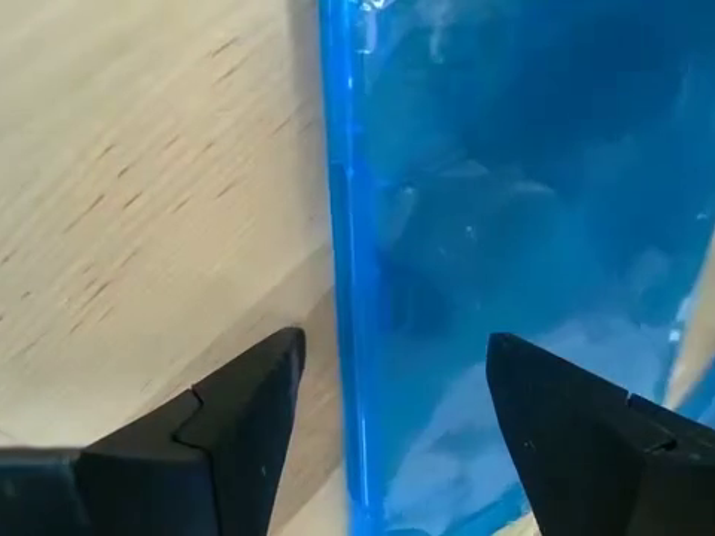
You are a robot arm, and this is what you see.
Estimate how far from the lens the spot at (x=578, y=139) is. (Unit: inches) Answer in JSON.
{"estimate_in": 5.2}

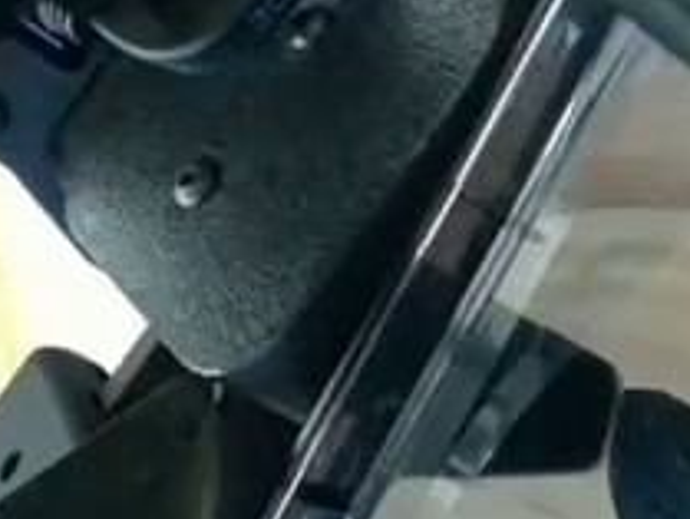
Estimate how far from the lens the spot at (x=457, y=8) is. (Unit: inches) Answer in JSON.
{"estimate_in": 3.9}

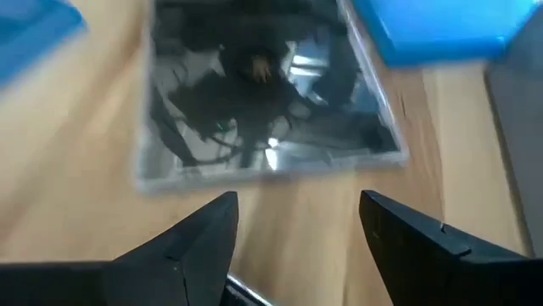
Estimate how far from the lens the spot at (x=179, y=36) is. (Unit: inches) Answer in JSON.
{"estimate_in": 6.6}

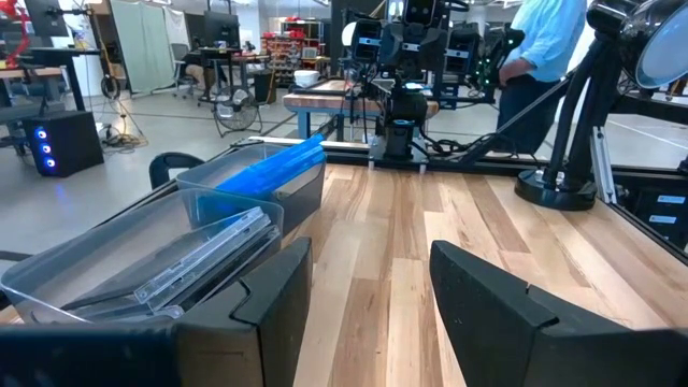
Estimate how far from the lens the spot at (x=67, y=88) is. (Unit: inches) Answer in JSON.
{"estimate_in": 123.8}

